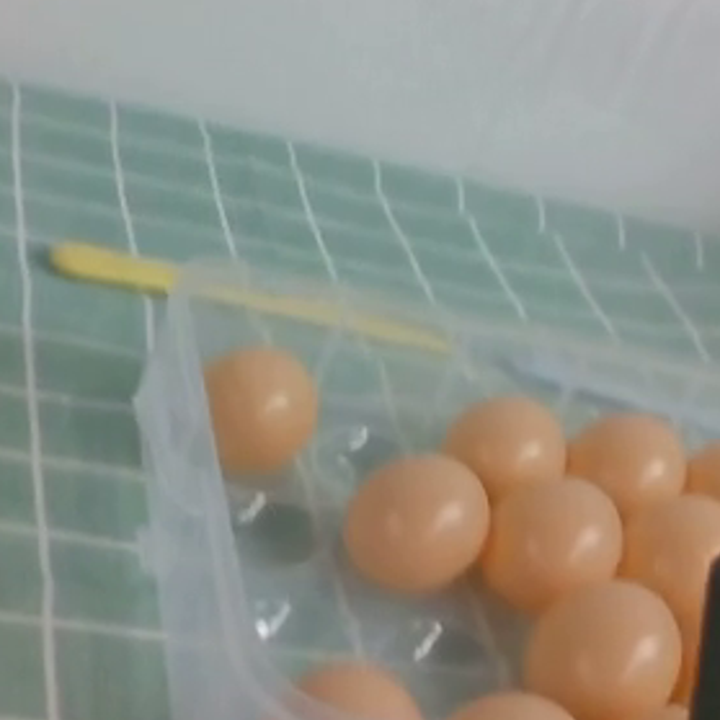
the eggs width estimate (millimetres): 46
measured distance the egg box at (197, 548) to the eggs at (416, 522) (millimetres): 102
